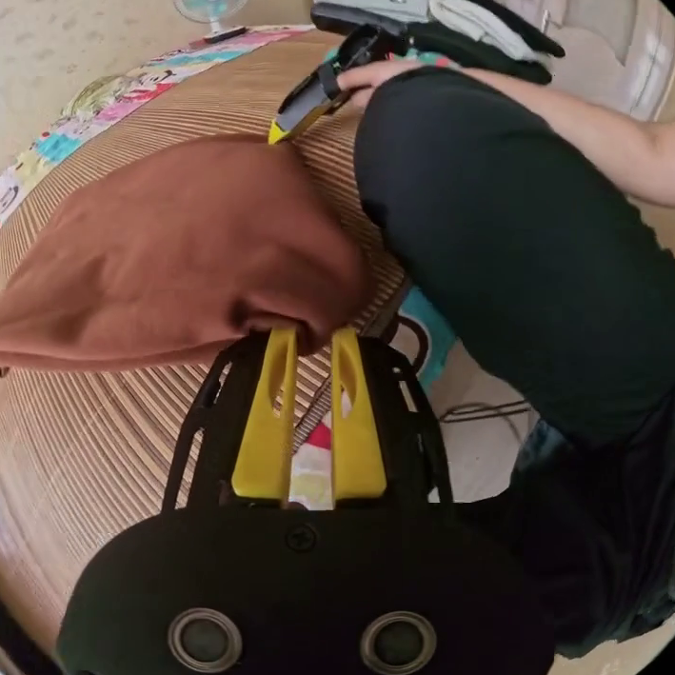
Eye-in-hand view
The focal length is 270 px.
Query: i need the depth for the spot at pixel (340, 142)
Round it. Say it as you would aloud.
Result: thirty-six centimetres
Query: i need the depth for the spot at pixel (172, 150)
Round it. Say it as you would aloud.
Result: twenty-six centimetres
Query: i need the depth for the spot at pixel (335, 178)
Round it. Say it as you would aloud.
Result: thirty-three centimetres
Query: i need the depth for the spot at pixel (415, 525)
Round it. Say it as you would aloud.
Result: five centimetres
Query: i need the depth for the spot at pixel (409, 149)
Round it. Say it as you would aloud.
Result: seventeen centimetres
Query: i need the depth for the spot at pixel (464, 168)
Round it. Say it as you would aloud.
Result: fifteen centimetres
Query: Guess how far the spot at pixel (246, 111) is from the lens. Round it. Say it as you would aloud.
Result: forty centimetres
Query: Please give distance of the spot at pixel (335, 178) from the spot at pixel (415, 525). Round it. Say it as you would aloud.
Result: thirty-eight centimetres
